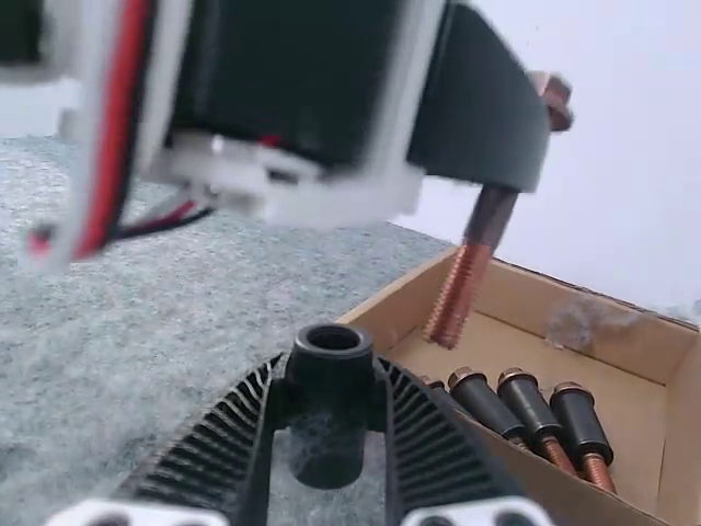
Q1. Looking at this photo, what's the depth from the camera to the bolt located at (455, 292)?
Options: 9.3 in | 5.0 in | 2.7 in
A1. 5.0 in

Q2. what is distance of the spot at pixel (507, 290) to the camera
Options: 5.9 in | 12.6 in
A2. 12.6 in

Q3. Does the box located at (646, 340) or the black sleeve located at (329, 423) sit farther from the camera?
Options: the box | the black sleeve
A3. the box

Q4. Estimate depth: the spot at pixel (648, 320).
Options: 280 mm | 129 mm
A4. 280 mm

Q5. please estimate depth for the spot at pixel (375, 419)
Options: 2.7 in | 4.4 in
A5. 4.4 in

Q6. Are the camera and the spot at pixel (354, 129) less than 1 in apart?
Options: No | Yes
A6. No

